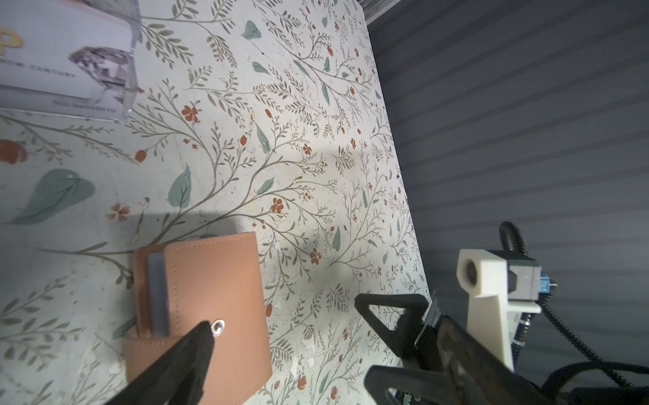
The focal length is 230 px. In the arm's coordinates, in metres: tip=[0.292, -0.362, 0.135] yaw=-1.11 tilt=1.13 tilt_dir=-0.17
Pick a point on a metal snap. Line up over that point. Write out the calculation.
Metal snap: at (219, 324)
Spot straight below the gripper: (216, 320)
Offset right in the image: about 0.002 m
Offset up in the image: about -0.002 m
Image right, in the arm's axes = (cos(yaw), sin(yaw)) = (cos(-1.11), sin(-1.11)) = (0.445, -0.896)
Image up, in the arm's axes = (-sin(yaw), cos(yaw)) = (0.896, 0.445)
Move = offset right * image right + offset up * image up = 0.002 * (0.445, -0.896) + (-0.002) * (0.896, 0.445) = (-0.001, -0.003) m
New position = tip + move = (0.292, -0.362) + (-0.001, -0.003) = (0.291, -0.365) m
Distance to move = sqrt((-0.001)^2 + (-0.003)^2) = 0.003 m
Lined up already (within 0.02 m)? 0.003 < 0.02, so yes
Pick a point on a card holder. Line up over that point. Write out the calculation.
Card holder: at (215, 290)
Spot straight below the gripper: (216, 320)
Offset right in the image: about -0.004 m
Offset up in the image: about 0.017 m
Image right, in the arm's axes = (cos(yaw), sin(yaw)) = (cos(-1.11), sin(-1.11)) = (0.445, -0.896)
Image up, in the arm's axes = (-sin(yaw), cos(yaw)) = (0.896, 0.445)
Move = offset right * image right + offset up * image up = -0.004 * (0.445, -0.896) + 0.017 * (0.896, 0.445) = (0.013, 0.011) m
New position = tip + move = (0.292, -0.362) + (0.013, 0.011) = (0.305, -0.351) m
Distance to move = sqrt(0.013^2 + 0.011^2) = 0.017 m
Lined up already (within 0.02 m)? 0.017 < 0.02, so yes
